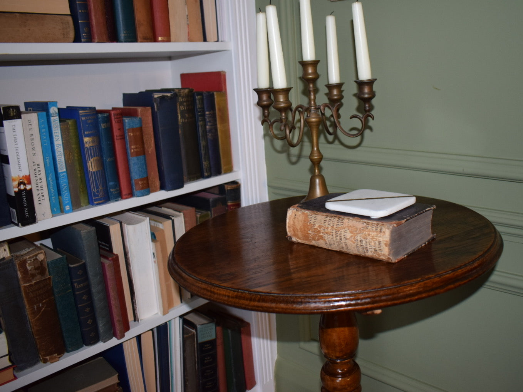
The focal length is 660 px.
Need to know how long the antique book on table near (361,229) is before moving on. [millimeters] 222
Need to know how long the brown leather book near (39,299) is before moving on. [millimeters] 226
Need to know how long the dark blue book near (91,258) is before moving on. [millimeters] 227
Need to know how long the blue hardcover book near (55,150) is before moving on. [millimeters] 208
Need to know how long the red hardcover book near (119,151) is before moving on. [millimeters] 176
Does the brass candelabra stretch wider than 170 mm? Yes.
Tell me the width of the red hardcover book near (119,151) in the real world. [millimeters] 21
